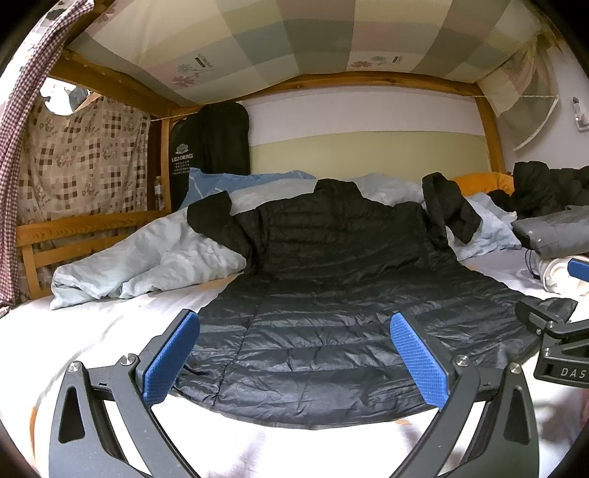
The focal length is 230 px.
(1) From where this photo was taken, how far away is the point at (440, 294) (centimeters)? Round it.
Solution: 31 centimeters
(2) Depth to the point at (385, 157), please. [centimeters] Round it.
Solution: 104 centimeters
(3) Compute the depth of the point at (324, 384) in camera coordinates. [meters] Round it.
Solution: 0.17 meters
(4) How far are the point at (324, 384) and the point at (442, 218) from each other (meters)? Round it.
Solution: 0.52 meters
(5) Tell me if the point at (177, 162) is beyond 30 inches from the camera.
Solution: yes
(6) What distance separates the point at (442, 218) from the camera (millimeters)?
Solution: 500 millimeters
